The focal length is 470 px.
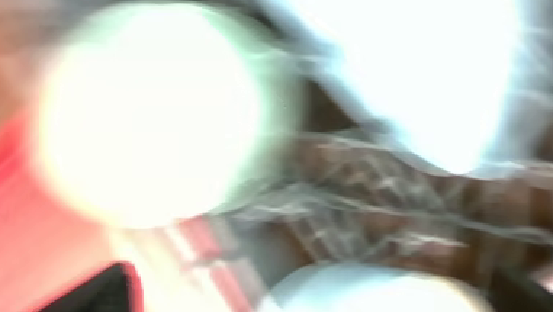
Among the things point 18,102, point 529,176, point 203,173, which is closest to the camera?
point 203,173

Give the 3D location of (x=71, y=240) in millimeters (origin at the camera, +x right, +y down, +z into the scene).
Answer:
(-160, 65, 392)

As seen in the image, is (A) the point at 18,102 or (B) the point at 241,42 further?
(A) the point at 18,102

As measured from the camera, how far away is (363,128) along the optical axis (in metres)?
0.291

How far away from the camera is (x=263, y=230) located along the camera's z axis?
320 millimetres

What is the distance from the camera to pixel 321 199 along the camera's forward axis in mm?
304

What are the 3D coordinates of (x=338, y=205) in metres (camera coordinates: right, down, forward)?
(0.040, 0.031, 0.301)

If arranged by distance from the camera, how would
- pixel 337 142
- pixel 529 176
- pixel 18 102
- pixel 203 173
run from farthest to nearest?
pixel 18 102 > pixel 337 142 > pixel 529 176 > pixel 203 173

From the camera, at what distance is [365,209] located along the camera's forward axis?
29.5 centimetres

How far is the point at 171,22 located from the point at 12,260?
0.932 ft

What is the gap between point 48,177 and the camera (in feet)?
1.312

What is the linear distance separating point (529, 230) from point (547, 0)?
133 mm

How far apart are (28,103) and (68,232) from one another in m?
0.116

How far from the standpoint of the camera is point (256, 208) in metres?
0.321

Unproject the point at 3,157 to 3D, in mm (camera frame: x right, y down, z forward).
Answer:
(-227, 0, 413)

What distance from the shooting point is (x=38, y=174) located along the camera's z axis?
0.404 m

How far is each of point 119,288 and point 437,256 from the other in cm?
23.2

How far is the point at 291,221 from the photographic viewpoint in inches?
12.30

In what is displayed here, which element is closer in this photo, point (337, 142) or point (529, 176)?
point (529, 176)

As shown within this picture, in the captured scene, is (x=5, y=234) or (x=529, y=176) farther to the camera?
(x=5, y=234)

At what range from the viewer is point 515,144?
0.858 ft

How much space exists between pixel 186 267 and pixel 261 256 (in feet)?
0.203
